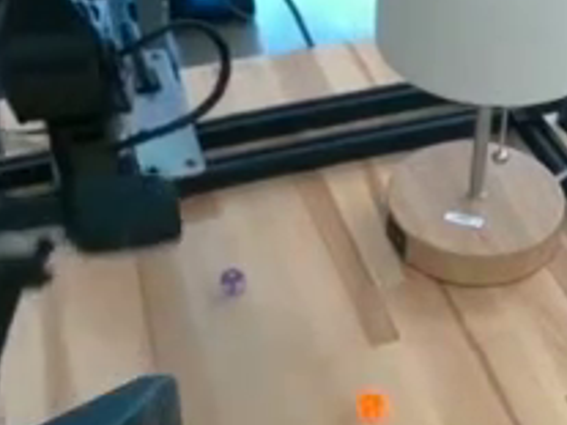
### Give the 3D distance separating pixel (261, 305) and pixel (445, 179).
[A] 37.9 cm [B] 8.3 cm [C] 17.8 cm
[C]

### Depth check: which is nearer the camera, pixel (406, 89) or pixel (261, 305)?
[A] pixel (406, 89) [B] pixel (261, 305)
[B]

### Please tell me the depth of pixel (157, 349) as seen from the camera.
[A] 95.8 cm [B] 64.0 cm
[B]

### At what distance from the camera does pixel (250, 245) appear?
[A] 120.5 cm [B] 71.4 cm
[B]

### Which is closer: pixel (99, 228), pixel (431, 223)?
[A] pixel (99, 228) [B] pixel (431, 223)
[A]

### What's the z-distance of pixel (445, 179) from the camera?
[A] 70.8 cm [B] 39.9 cm [C] 125.9 cm [D] 22.4 cm
[A]

### how far away is pixel (406, 89) from pixel (157, 349)
[A] 9.5 cm [B] 18.2 cm [C] 34.9 cm [D] 4.9 cm
[C]

